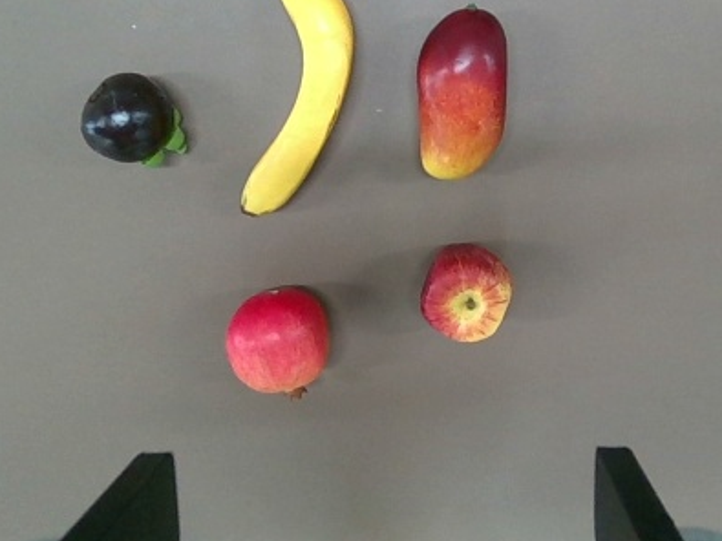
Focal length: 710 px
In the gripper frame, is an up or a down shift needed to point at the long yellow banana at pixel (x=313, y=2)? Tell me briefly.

It's up in the gripper's frame.

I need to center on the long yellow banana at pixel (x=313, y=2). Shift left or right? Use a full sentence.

To line up with the long yellow banana at pixel (x=313, y=2), the gripper must shift left.

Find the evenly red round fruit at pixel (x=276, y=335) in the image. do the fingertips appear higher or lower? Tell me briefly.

In the image, the fingertips appear lower than the evenly red round fruit at pixel (x=276, y=335).

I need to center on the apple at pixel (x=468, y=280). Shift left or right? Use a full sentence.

To line up with the apple at pixel (x=468, y=280), the gripper must shift right.

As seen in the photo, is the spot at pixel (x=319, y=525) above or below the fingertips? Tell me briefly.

In the photo, the spot at pixel (x=319, y=525) is below the fingertips.

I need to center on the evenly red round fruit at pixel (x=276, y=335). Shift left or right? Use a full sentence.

To line up with the evenly red round fruit at pixel (x=276, y=335), the gripper must shift left.

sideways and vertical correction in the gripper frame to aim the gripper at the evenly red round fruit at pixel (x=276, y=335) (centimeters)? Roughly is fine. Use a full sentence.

It's 11 centimeters left and 7 centimeters down in the gripper's frame.

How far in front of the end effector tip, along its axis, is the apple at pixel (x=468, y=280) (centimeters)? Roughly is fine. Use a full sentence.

In the gripper's forward direction, the gap from the tips to the apple at pixel (x=468, y=280) measures 35 centimeters.

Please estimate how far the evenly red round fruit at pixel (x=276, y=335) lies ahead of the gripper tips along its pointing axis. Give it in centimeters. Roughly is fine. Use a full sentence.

Along the gripper's pointing direction, the evenly red round fruit at pixel (x=276, y=335) lies ahead of the fingertips by 35 centimeters.

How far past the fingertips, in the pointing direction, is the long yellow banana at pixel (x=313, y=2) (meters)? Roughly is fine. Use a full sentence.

The fingertips would draw even with the long yellow banana at pixel (x=313, y=2) after a forward move of 0.34 meters.

